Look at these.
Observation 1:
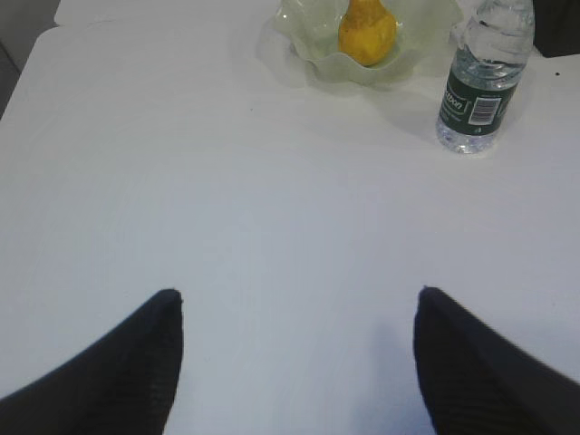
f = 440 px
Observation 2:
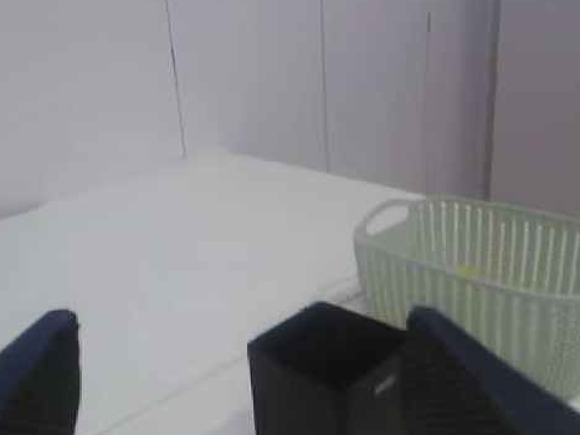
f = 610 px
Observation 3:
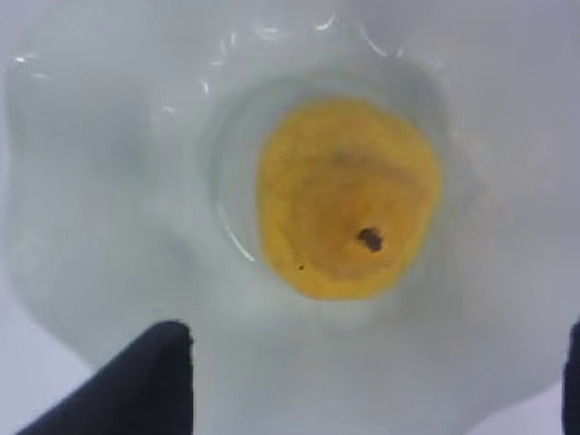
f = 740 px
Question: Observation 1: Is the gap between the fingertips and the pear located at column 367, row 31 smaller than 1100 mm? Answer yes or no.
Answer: Yes.

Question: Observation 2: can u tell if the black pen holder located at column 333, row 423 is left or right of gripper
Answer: right

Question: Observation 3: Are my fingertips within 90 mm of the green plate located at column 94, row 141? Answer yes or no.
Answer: No.

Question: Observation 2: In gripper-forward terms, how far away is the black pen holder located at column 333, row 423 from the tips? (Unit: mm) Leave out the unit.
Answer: 169

